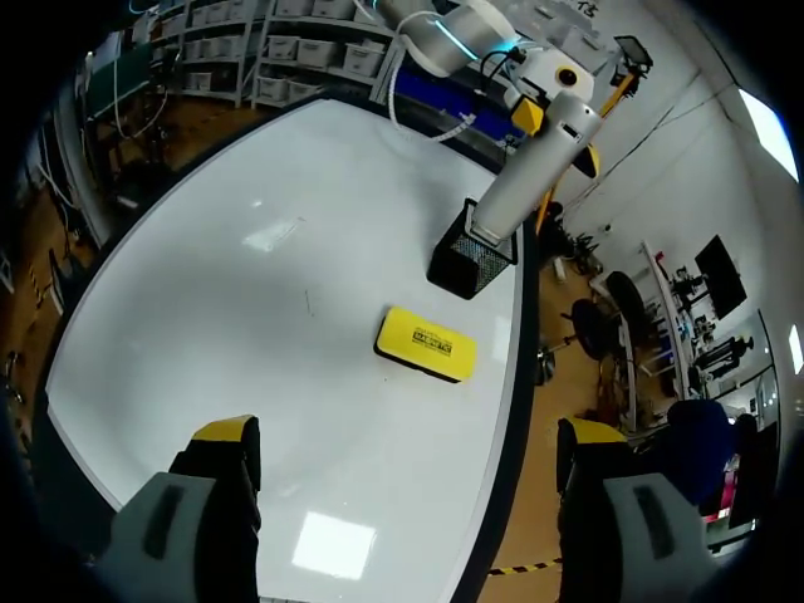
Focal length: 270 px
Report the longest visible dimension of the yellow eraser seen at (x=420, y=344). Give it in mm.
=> I make the yellow eraser seen at (x=420, y=344) about 108 mm.
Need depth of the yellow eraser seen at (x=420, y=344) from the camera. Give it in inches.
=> Its depth is about 10.7 in.
